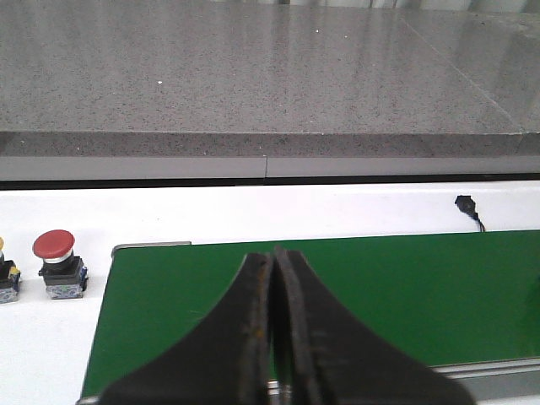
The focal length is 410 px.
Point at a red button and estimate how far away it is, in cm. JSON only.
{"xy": [53, 245], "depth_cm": 41.8}
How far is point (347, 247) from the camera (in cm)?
44.4
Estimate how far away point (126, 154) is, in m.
0.570
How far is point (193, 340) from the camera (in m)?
0.070
